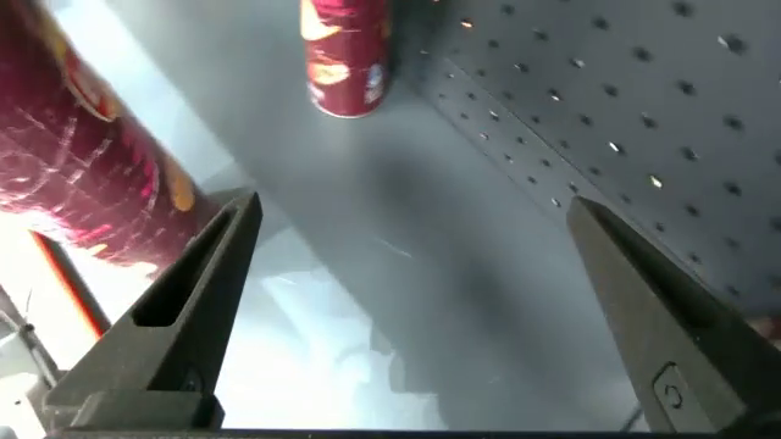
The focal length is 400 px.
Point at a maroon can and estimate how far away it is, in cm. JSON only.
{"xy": [345, 24], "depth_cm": 25.7}
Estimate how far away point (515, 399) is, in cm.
27.2
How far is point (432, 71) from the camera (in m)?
0.321
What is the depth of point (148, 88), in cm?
33.9
